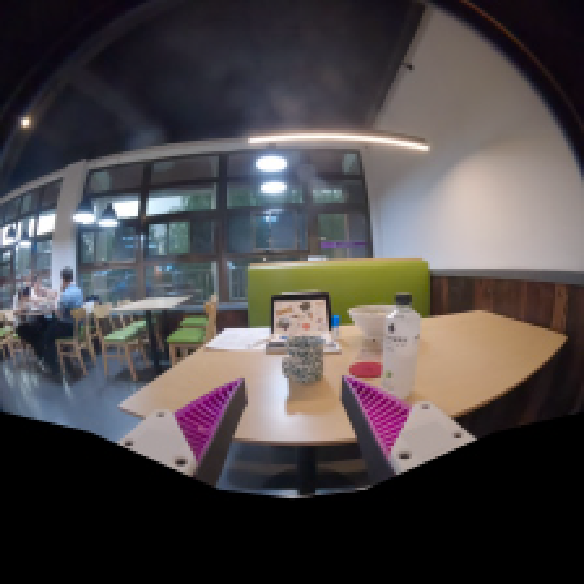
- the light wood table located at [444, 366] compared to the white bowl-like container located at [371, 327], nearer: the light wood table
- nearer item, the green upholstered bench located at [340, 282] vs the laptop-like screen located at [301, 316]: the laptop-like screen
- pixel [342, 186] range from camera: 3.32m
